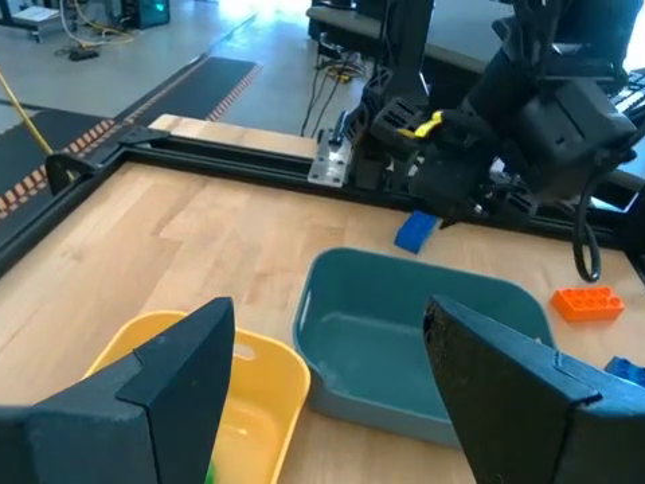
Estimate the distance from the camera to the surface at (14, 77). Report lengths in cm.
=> around 296.9 centimeters
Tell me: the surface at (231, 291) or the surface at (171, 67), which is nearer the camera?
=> the surface at (231, 291)
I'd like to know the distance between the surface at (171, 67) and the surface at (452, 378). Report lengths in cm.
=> around 385.1 centimeters
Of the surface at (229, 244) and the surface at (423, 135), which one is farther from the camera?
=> the surface at (229, 244)
